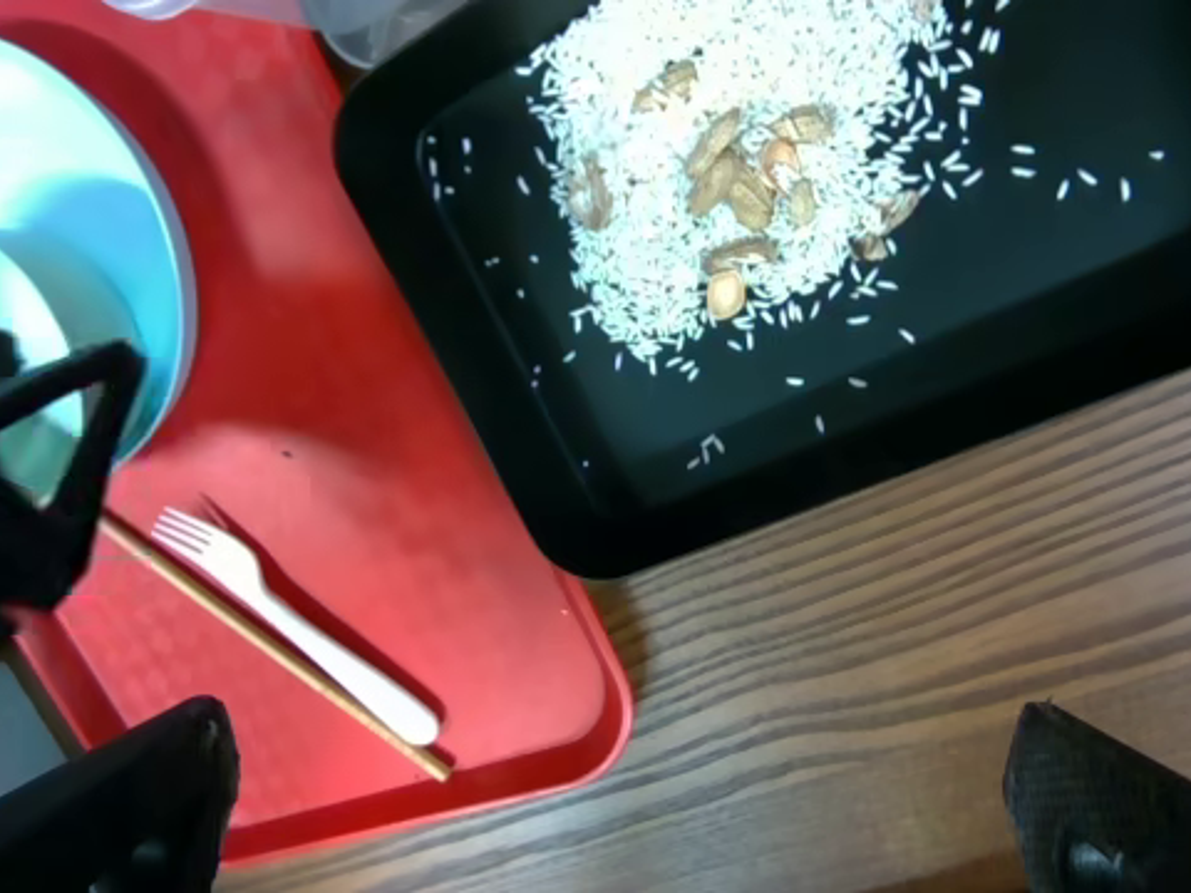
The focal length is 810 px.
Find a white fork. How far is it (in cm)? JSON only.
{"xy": [189, 534], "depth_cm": 36.9}
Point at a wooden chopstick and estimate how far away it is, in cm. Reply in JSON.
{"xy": [207, 604], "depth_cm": 37.6}
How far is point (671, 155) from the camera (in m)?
0.270
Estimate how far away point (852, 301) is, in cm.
27.3
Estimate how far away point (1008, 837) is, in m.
0.320
